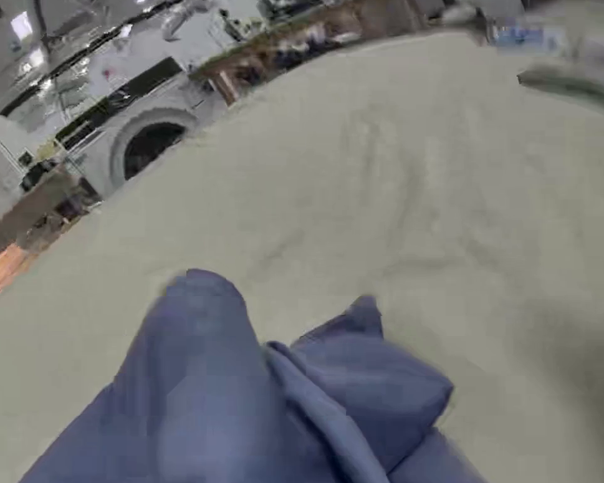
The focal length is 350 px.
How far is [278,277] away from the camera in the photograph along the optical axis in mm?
243

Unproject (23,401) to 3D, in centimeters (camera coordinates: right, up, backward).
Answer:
(-25.2, -13.9, -22.9)

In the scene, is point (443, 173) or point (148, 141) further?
point (148, 141)

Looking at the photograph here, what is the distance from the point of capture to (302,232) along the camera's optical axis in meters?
0.280

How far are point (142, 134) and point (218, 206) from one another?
1.125m

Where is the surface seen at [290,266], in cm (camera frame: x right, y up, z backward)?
(-0.8, -1.7, -25.0)

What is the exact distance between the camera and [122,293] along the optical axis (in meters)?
0.321

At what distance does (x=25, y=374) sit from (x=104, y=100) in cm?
122.8

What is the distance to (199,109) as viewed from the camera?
1.416 meters

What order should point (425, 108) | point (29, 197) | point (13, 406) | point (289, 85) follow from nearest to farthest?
point (13, 406), point (425, 108), point (289, 85), point (29, 197)

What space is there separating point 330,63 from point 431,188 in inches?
32.92

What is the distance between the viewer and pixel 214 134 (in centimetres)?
78.1

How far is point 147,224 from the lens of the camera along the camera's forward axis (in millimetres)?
471

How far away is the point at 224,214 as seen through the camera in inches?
14.63

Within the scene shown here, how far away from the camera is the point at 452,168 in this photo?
0.279 m

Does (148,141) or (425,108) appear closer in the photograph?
(425,108)

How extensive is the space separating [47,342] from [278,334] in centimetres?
28.8

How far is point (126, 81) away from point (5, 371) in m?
1.272

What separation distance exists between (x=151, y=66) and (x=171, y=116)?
23.1 cm

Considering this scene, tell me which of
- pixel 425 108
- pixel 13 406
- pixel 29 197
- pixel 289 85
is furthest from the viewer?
pixel 29 197

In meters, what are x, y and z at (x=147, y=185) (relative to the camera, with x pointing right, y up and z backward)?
(-0.316, 0.131, -0.706)

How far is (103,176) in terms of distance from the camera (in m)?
1.243

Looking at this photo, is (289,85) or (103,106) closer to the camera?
(289,85)
